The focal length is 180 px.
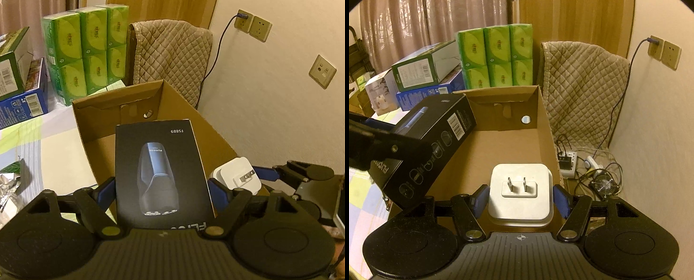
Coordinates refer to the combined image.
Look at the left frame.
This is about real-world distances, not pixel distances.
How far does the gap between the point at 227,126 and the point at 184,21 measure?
54.1 centimetres

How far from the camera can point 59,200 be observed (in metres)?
0.08

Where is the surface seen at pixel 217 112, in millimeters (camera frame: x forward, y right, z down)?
(898, 238, -144)

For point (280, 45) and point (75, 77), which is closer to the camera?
point (75, 77)

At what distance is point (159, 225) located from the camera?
0.395 ft

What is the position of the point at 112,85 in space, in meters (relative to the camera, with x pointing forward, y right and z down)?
(0.550, -0.198, -0.184)

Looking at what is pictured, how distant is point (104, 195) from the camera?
11.4 cm

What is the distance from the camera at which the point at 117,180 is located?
136 millimetres

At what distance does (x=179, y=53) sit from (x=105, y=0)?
380 millimetres

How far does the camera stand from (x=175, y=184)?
0.456 ft

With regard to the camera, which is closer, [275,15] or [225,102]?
[275,15]

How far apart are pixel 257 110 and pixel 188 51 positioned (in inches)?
15.50

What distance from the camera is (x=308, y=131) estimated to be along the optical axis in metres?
0.52

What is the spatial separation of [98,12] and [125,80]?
328mm

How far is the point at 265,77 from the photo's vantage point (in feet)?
2.00

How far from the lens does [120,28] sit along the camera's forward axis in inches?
17.17

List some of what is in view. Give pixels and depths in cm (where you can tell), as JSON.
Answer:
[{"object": "foil packet", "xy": [0, 196]}, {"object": "charger", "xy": [236, 177], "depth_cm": 22.1}, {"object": "open cardboard carton", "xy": [111, 106], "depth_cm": 35.1}, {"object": "black shaver box", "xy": [160, 170], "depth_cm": 14.3}]

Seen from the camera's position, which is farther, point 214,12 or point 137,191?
point 214,12
